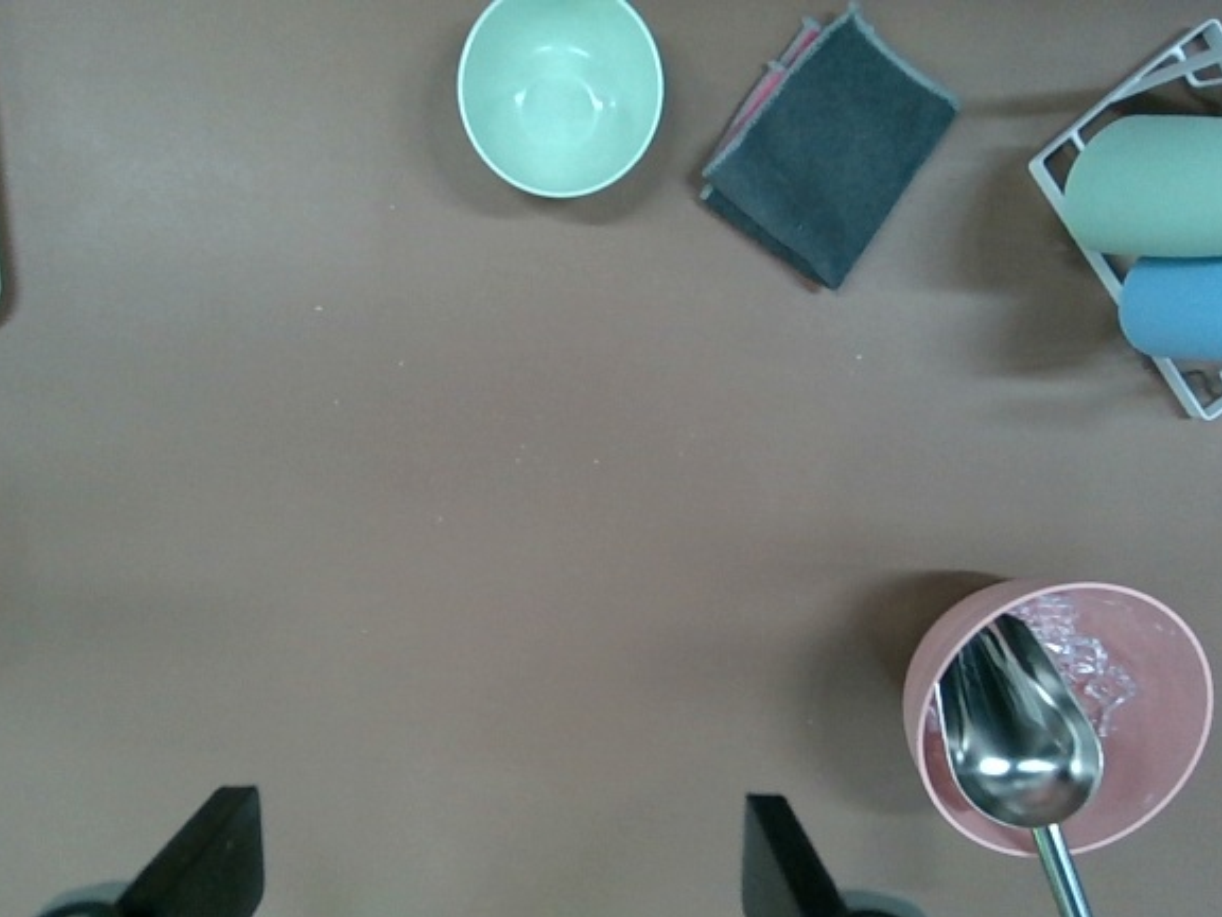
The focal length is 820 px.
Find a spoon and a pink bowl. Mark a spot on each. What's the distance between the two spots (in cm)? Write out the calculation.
Spoon: pixel (1015, 744), depth ≈ 56.3 cm
Pink bowl: pixel (1153, 637), depth ≈ 56.4 cm
Offset across the image ≈ 12.1 cm
Depth offset = 56.4 - 56.3 = 0.1 cm
Distance = √(offset across the image² + depth offset²) = √(12.1² + 0.1²) = 12.1 cm
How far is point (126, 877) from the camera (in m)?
0.64
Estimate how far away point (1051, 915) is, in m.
0.68
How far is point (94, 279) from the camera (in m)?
0.54
